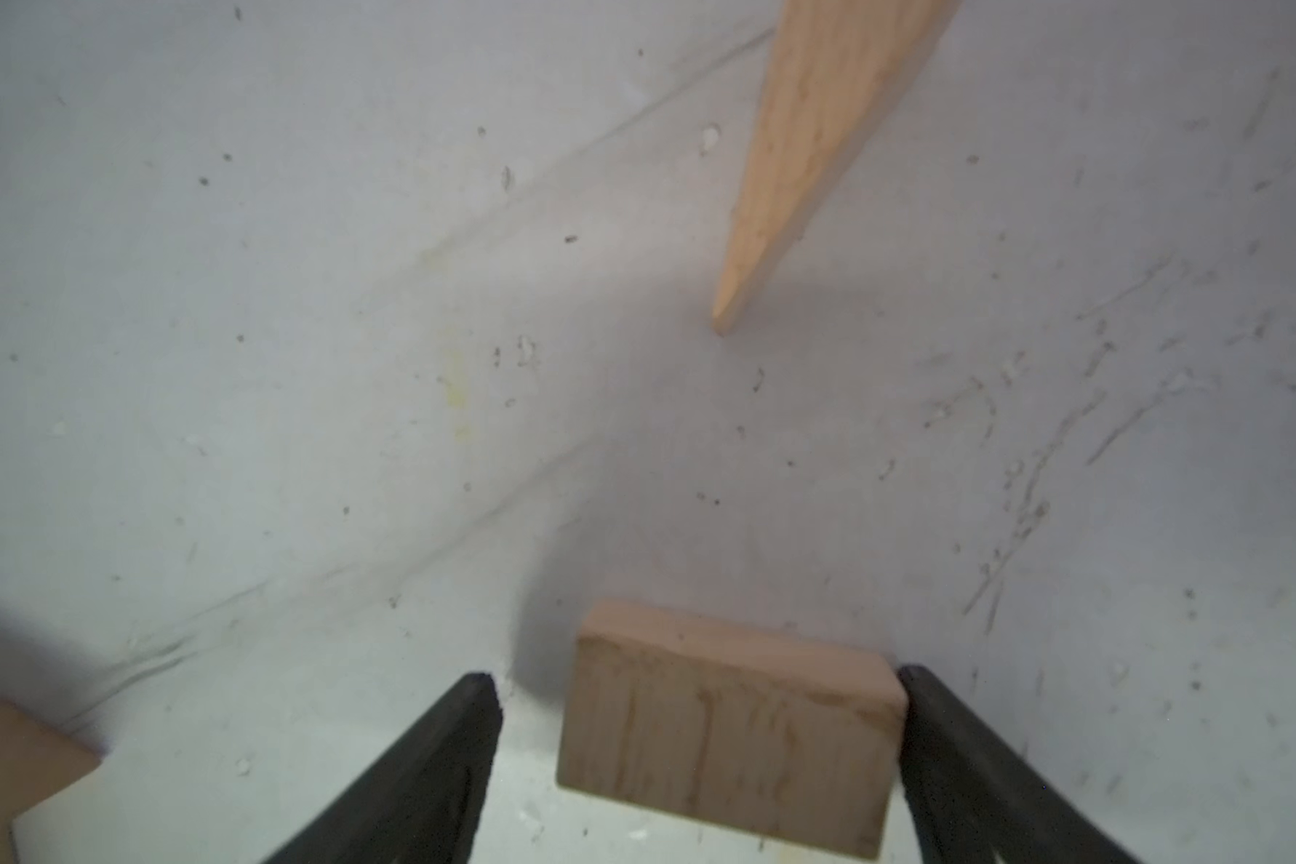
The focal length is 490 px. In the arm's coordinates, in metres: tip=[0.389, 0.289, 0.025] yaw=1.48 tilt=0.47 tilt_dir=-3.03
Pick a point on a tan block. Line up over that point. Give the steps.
Tan block: at (726, 738)
Going straight down, the gripper lands at: (693, 699)
Error right in the image ≈ 0.006 m
Error up in the image ≈ -0.004 m
Image right, in the arm's axes = (cos(yaw), sin(yaw)) = (cos(1.48), sin(1.48)) = (0.091, 0.996)
Image up, in the arm's axes = (-sin(yaw), cos(yaw)) = (-0.996, 0.091)
Move = error right * image right + error up * image up = 0.006 * (0.091, 0.996) + (-0.004) * (-0.996, 0.091) = (0.005, 0.006) m
Target = tip + move = (0.389, 0.289) + (0.005, 0.006) = (0.394, 0.295) m
Length of the move = sqrt(0.005^2 + 0.006^2) = 0.008 m
Already lined up (within 0.02 m)? 0.008 < 0.02, so yes
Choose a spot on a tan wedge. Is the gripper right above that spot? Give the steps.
Tan wedge: at (814, 129)
Going straight down, the gripper lands at: (693, 699)
Error right in the image ≈ 0.022 m
Error up in the image ≈ 0.099 m
Image right, in the arm's axes = (cos(yaw), sin(yaw)) = (cos(1.48), sin(1.48)) = (0.091, 0.996)
Image up, in the arm's axes = (-sin(yaw), cos(yaw)) = (-0.996, 0.091)
Move = error right * image right + error up * image up = 0.022 * (0.091, 0.996) + 0.099 * (-0.996, 0.091) = (-0.097, 0.031) m
Target = tip + move = (0.389, 0.289) + (-0.097, 0.031) = (0.292, 0.320) m
Length of the move = sqrt((-0.097)^2 + 0.031^2) = 0.102 m
Lined up (within 0.02 m)? 0.102 >= 0.02, so no
